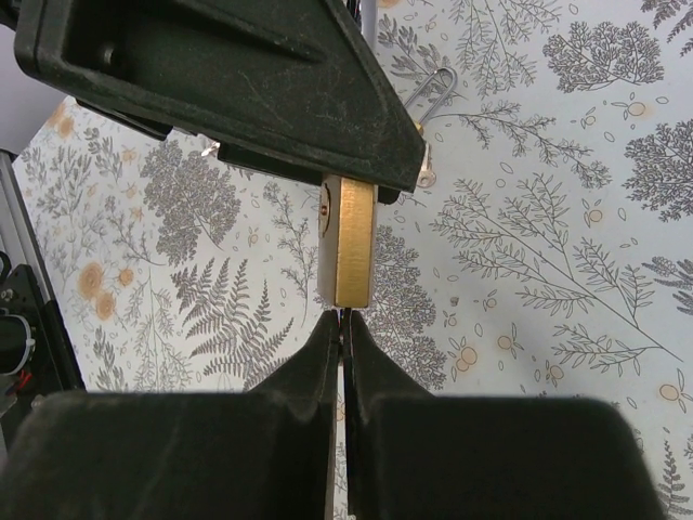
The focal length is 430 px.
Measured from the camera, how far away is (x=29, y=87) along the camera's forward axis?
1.833 ft

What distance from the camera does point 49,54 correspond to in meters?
0.083

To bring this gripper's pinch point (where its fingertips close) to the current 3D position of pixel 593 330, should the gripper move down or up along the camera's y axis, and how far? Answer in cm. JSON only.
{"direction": "down", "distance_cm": 2.0}

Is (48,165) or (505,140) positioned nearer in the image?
(505,140)

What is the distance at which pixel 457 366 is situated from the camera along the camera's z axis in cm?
28.0

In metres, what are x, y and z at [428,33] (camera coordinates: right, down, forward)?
(0.065, -0.185, 0.337)

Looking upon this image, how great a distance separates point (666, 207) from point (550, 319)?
3.63 inches

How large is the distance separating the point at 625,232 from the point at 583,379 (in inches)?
3.61

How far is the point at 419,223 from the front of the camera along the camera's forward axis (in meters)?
0.310

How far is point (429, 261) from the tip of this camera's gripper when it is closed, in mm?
165

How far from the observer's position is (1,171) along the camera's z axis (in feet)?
1.923

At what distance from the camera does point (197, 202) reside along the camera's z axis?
40.9 cm

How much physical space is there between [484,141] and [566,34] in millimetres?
90

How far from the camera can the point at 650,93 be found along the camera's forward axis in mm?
261

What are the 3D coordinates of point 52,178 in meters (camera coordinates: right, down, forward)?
(-0.366, -0.108, 0.523)

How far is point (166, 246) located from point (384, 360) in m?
0.371

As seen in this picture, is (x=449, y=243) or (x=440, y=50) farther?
(x=440, y=50)

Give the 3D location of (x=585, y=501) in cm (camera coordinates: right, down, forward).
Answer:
(1.7, 1.7, 2.9)

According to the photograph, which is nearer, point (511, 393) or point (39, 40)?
point (39, 40)

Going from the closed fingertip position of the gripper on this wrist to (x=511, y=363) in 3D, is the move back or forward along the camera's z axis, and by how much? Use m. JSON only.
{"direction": "forward", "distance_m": 0.117}

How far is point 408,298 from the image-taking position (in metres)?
0.303

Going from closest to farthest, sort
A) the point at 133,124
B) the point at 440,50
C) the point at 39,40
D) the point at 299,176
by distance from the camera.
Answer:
the point at 39,40 → the point at 133,124 → the point at 299,176 → the point at 440,50

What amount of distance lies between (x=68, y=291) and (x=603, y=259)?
0.512m

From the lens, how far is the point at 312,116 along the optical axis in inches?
3.91

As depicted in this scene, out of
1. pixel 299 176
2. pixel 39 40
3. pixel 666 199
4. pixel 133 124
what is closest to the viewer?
pixel 39 40

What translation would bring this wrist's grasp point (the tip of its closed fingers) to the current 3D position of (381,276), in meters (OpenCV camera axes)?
(0.027, -0.010, 0.165)

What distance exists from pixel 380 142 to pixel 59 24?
6.9 cm
